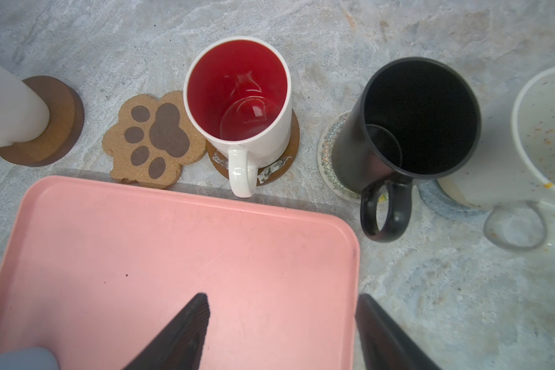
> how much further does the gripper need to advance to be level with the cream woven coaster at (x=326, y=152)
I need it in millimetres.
172 millimetres.
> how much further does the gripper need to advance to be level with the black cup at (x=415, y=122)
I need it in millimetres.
141 millimetres.
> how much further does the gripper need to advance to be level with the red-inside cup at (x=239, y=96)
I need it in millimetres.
179 millimetres.
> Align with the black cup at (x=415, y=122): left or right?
Right.
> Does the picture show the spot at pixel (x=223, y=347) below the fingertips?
Yes.
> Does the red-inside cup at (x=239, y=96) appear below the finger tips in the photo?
No.
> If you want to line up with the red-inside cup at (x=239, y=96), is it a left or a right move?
Left.
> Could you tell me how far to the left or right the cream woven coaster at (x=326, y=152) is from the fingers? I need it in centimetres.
Right by 4.7 centimetres.
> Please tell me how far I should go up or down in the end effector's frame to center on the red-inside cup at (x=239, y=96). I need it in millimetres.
Up by 68 millimetres.
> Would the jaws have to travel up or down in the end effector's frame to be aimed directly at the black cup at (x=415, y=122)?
Up.
